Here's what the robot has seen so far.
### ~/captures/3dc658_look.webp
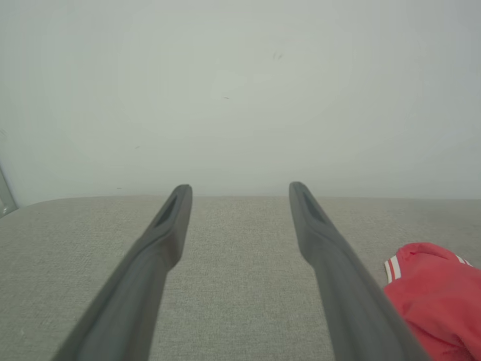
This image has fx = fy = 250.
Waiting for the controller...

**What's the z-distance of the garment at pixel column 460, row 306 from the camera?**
Around 6.6 in.

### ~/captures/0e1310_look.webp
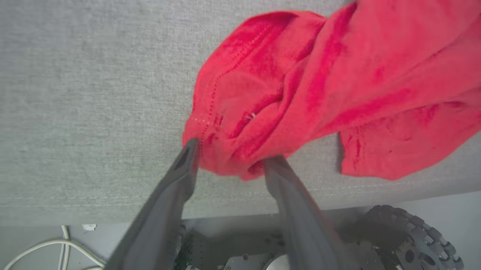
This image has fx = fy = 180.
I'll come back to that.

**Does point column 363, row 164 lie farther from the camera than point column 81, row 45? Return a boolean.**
True

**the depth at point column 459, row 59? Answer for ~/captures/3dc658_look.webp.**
Around 19.7 in.

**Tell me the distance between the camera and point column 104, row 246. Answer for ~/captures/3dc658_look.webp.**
Around 12.8 in.

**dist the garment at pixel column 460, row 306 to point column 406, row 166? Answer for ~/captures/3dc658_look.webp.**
Around 21.0 in.

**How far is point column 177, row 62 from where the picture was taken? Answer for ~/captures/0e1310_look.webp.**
Around 4.6 in.

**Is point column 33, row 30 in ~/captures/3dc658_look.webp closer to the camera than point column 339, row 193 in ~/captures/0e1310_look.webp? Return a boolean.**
False

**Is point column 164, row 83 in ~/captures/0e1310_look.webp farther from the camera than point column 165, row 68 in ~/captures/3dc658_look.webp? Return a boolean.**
False

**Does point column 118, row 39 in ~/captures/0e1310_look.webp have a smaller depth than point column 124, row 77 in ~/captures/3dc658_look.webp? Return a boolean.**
True

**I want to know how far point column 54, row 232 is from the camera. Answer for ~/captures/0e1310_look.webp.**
Around 5.7 in.

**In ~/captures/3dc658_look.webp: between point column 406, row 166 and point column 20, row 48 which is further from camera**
Point column 406, row 166.

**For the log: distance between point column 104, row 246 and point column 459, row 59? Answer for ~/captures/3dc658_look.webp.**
Around 30.7 in.

